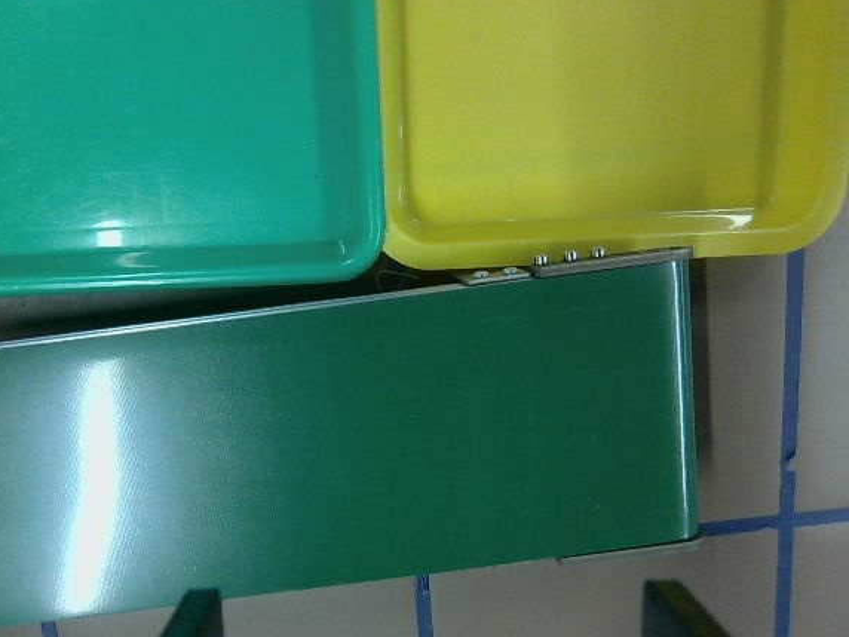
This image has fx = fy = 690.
Camera frame question: should the TCP go up or down to point at the green tray at x=184, y=140? Answer in a sentence.
Answer:
Per the wrist feed, pointing the jaws at the green tray at x=184, y=140 needs a move up.
How far apart sideways are the gripper tips and the green tray at x=184, y=140, and in what direction, in inches? Answer in a sentence.
Answer:
Taken left-right from the claw, the green tray at x=184, y=140 is located 4.7 inches left.
How far forward until the jaws are level with the green tray at x=184, y=140, in inches? Answer in a sentence.
Answer:
To be level with the green tray at x=184, y=140, the gripper must still advance 9.5 inches.
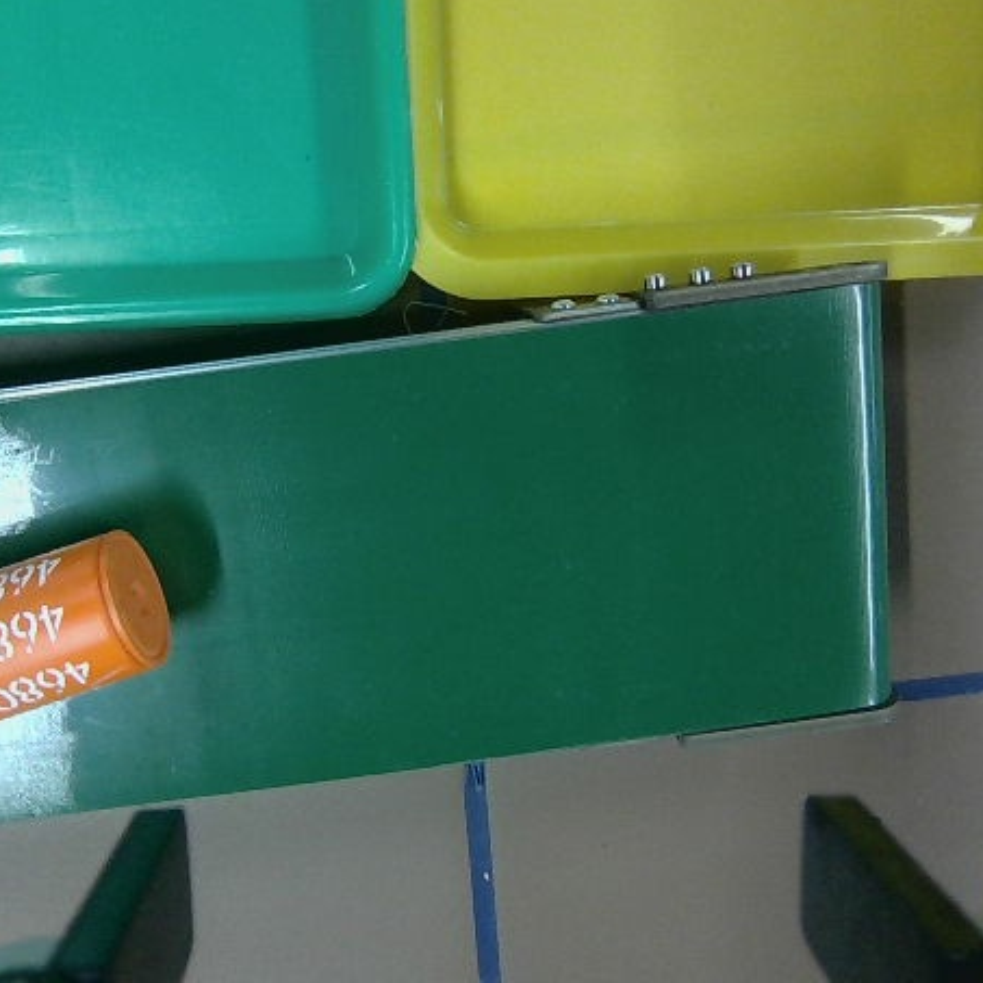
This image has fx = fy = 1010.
Camera frame question: should the TCP go up or down to point at the green tray at x=11, y=135? Answer in a sentence.
Answer:
Per the wrist feed, pointing the jaws at the green tray at x=11, y=135 needs a move up.
How far apart sideways are the gripper tips and the green tray at x=11, y=135, and in what direction, in inches? Answer in a sentence.
Answer:
Taken left-right from the claw, the green tray at x=11, y=135 is located 6.3 inches left.
How far forward until the jaws are level with the orange cylinder at x=66, y=623, in inches? Answer in a sentence.
Answer:
To be level with the orange cylinder at x=66, y=623, the gripper must still advance 5.8 inches.
